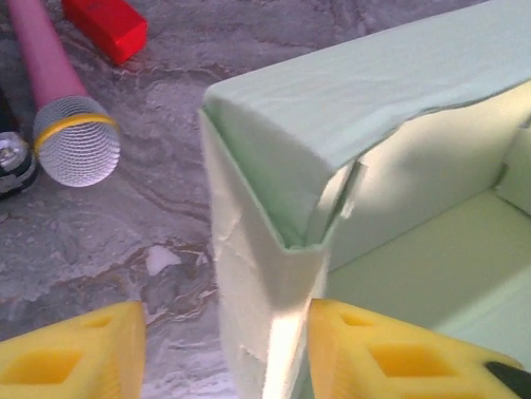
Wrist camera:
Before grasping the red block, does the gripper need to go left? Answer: yes
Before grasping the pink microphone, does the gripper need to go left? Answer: yes
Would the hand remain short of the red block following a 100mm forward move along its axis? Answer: yes
